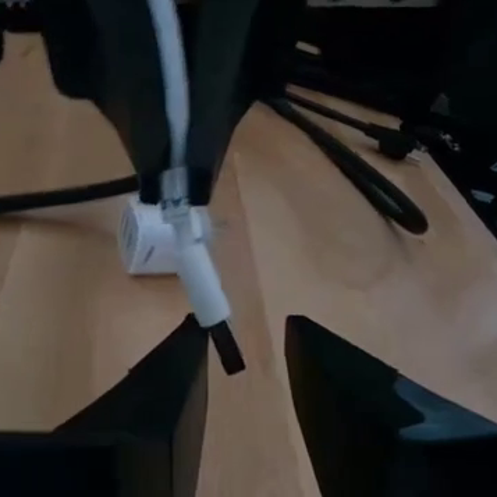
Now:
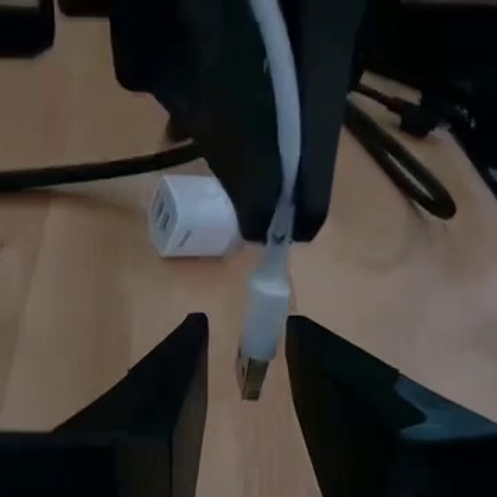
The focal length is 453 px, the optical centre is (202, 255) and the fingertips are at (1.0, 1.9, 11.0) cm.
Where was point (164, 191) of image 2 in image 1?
[128, 213]
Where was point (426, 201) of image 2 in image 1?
[399, 216]
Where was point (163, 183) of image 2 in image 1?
[127, 206]
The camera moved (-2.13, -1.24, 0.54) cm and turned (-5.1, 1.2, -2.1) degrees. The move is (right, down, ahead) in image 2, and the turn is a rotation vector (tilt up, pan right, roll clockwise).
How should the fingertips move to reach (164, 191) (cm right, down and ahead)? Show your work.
Same point in image 1: (128, 213)
Lens distortion: small
With the camera's turn undone = (128, 213) rotated by (5.1, -1.2, 2.1) degrees = (120, 169)
Disparity in x = 120 - 164 = -44 px
Pixels from centre = 120 - 202 = -82 px
Depth = (focal length · move right - pixels from centre · move ahead) / disparity = (453 · (-2.13) - (-82) · 0.54) / (-44) = (-964.89 - (-44.28)) / (-44) = -920.61 / (-44) = 20.9 cm
Right of the camera = (x - centre x) · depth / focal length = (164 - 202) · 20.9 / 453 = -1.8 cm
Down from the camera = (y - centre y) · depth / focal length = (191 - 255) · 20.9 / 453 = -3.0 cm
Offset = (right, down, depth) - fingertips = (-1.8, -3.0, 20.9) - (1.0, 1.9, 11.0) = (-2.8, -4.9, 9.9) cm
Between the fingers? no
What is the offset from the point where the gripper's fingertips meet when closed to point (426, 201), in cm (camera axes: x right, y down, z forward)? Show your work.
Same point in image 1: (399, 216)
Lens distortion: small
With the camera's turn undone = (399, 216) rotated by (5.1, -1.2, 2.1) degrees = (392, 183)
Disparity in x = 392 - 426 = -34 px
Pixels from centre = 392 - 202 = 190 px
Depth = (focal length · move right - pixels from centre · move ahead) / disparity = (453 · (-2.13) - 190 · 0.54) / (-34) = (-964.89 - 102.6) / (-34) = -1067.49 / (-34) = 31.4 cm
Right of the camera = (x - centre x) · depth / focal length = (426 - 202) · 31.4 / 453 = 15.5 cm
Down from the camera = (y - centre y) · depth / focal length = (201 - 255) · 31.4 / 453 = -3.7 cm
Offset = (right, down, depth) - fingertips = (15.5, -3.7, 31.4) - (1.0, 1.9, 11.0) = (14.5, -5.6, 20.4) cm
Between the fingers? no
